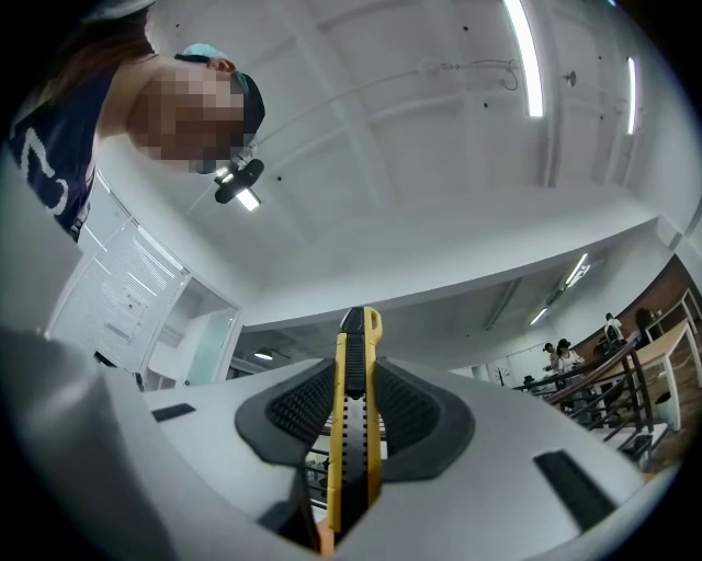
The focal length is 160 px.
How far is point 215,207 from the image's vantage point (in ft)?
7.536

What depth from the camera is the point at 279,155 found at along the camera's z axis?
6.194 feet

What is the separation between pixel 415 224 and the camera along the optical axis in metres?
2.159

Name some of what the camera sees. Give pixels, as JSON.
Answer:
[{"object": "utility knife", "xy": [353, 438]}]

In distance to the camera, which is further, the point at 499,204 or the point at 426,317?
the point at 426,317

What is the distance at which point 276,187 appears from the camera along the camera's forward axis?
2218 millimetres

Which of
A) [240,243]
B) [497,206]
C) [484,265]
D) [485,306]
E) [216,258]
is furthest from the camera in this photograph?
[485,306]

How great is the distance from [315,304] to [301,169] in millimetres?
1908

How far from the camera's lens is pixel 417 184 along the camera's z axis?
2.193 metres

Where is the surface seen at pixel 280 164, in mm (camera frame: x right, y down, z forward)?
(-1050, -1643, 1994)

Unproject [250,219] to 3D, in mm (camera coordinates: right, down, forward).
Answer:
(-1814, -1052, 2566)

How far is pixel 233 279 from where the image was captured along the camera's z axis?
246.5 cm

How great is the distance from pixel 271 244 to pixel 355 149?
2.231m

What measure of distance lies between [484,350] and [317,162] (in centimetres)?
752.5

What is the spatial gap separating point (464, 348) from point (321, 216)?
6603mm

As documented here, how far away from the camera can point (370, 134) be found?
172.9 centimetres

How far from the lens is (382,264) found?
1950 mm
